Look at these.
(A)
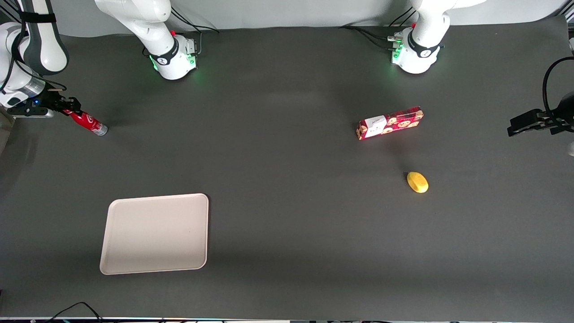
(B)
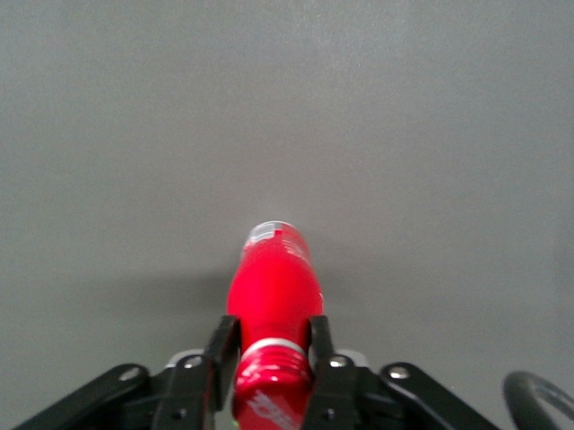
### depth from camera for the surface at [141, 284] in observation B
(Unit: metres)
0.29 m

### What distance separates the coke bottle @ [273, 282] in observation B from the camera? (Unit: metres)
0.16 m

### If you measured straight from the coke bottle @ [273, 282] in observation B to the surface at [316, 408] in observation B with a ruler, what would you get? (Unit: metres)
0.08 m

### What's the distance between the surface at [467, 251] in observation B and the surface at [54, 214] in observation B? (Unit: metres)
0.34 m

